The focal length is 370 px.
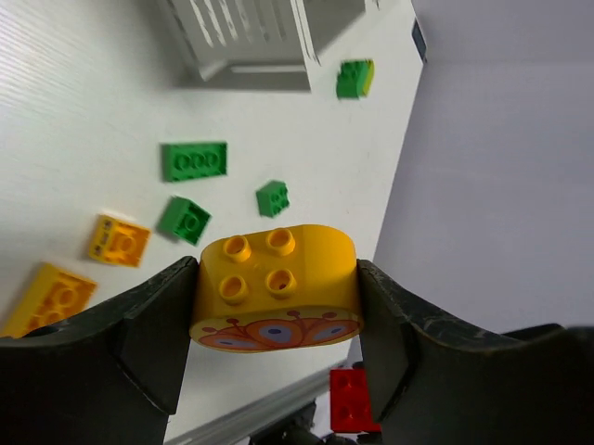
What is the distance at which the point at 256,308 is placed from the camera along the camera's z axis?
115 mm

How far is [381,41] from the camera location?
0.588 meters

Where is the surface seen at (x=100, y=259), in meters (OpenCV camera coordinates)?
(-0.134, 0.023, 0.256)

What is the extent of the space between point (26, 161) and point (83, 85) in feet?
0.202

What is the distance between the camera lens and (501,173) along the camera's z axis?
0.735 metres

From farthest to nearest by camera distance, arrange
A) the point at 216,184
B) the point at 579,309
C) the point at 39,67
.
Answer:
the point at 579,309, the point at 216,184, the point at 39,67

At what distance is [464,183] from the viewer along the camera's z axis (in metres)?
0.768

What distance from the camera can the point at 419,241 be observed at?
2.621 ft

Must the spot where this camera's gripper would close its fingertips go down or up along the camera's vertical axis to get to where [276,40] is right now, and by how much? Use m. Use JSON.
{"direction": "up", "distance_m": 0.129}

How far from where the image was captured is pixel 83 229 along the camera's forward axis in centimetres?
25.9

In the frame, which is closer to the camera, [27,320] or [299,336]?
[299,336]

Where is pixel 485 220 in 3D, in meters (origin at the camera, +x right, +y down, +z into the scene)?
(0.400, -0.012, 0.739)

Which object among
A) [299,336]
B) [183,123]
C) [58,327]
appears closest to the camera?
[58,327]

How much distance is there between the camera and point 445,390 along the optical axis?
61 mm

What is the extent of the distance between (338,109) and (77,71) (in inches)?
14.13

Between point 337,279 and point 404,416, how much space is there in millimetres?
46

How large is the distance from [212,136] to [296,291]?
0.843 ft

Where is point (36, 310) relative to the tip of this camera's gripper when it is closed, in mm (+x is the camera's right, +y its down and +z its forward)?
(-154, 36, 77)

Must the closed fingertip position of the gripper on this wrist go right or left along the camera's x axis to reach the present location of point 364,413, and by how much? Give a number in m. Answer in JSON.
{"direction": "right", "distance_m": 0.045}

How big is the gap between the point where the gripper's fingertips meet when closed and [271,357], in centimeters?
41.1

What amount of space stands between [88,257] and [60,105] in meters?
0.107

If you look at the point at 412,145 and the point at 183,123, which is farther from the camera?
the point at 412,145

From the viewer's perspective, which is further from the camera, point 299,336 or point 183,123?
point 183,123

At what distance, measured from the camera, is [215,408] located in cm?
44.0

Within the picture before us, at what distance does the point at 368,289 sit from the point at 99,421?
0.268 ft

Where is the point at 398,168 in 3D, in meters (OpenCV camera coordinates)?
(0.250, -0.133, 0.840)

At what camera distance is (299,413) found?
62.7 cm
